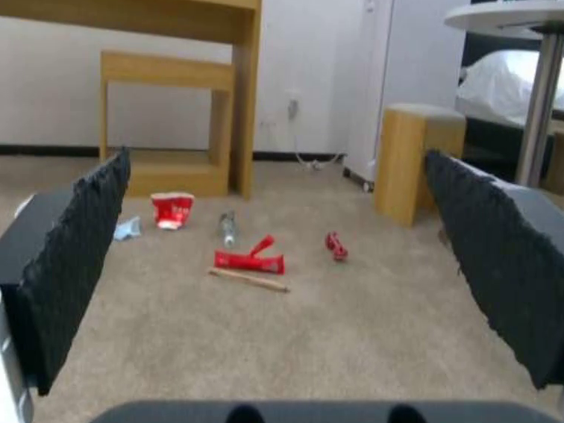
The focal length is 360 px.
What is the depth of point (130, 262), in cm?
111.6
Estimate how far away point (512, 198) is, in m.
0.09
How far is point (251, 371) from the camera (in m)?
0.78
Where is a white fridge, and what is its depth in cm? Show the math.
Location: (409, 54)
Edges: (356, 61), (458, 77)
Apparent size = √((458 − 356)² + (77 − 61)²) = 103 px
True size ≈ 56.7 cm
Distance from the camera = focal length × true size ÷ apparent size = 360 × 56.7 ÷ 103 = 198.2 cm
